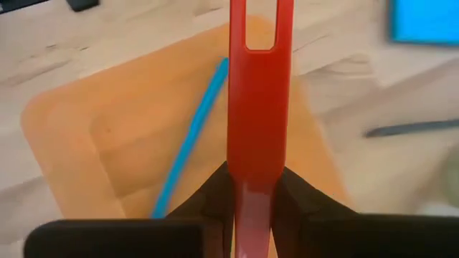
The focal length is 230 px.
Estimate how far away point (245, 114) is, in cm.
8.2
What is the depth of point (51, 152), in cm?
20.8
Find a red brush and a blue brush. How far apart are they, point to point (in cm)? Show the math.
Red brush: pixel (256, 94), depth ≈ 8.1 cm
Blue brush: pixel (191, 140), depth ≈ 21.7 cm
Gap in the image plane ≈ 4.9 cm
Depth gap = 21.7 − 8.1 = 13.6 cm
Total distance = √(gap in the image plane² + depth gap²) = √(4.9² + 13.6²) = 14.5 cm
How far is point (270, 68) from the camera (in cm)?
7.9
